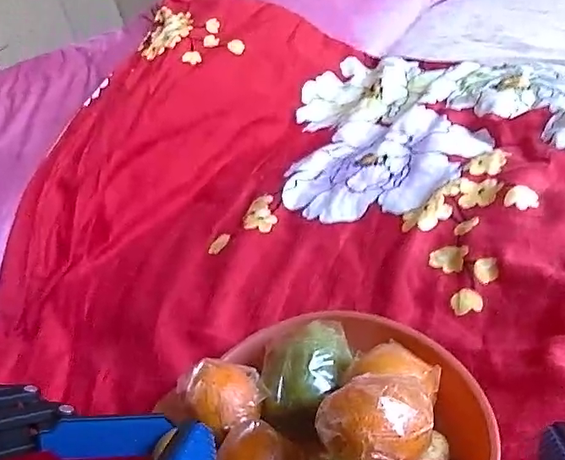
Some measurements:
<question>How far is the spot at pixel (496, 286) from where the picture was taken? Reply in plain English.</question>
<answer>The spot at pixel (496, 286) has a depth from the camera of 24.6cm.</answer>
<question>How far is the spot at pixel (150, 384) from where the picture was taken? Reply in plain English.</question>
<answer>The spot at pixel (150, 384) has a depth from the camera of 27.3cm.</answer>
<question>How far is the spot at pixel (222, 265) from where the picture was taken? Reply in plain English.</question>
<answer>The spot at pixel (222, 265) has a depth from the camera of 33.4cm.</answer>
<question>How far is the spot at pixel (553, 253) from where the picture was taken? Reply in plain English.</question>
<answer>The spot at pixel (553, 253) has a depth from the camera of 24.2cm.</answer>
